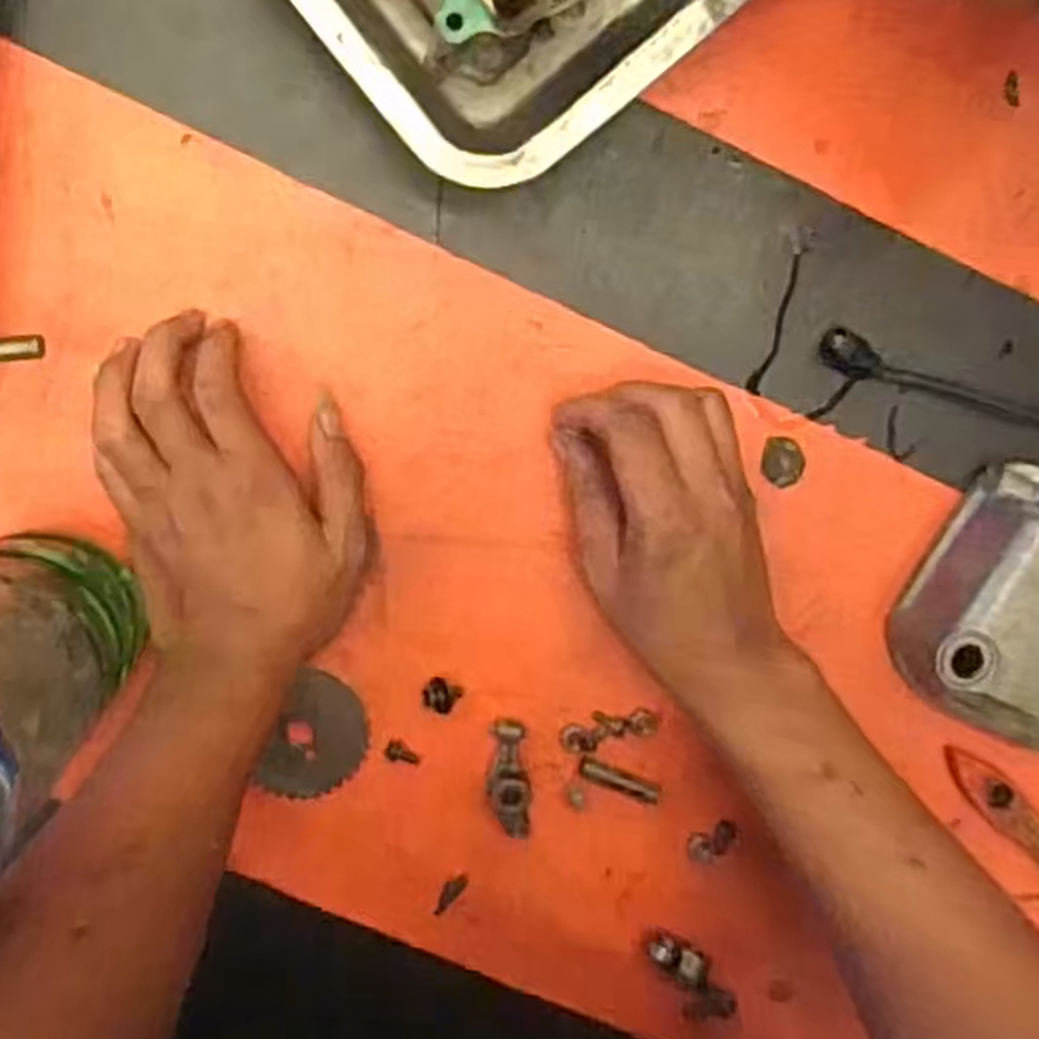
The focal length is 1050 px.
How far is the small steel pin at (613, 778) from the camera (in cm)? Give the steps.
Edges: (577, 764), (660, 797)
True size: about 4.1 cm
Size in the image = sqrt((660 - 577)^2 + (797 - 764)^2) = 89 px
Depth = focal length * true size / size in the image = 1050 * 4.1 / 89 = 48.4 cm
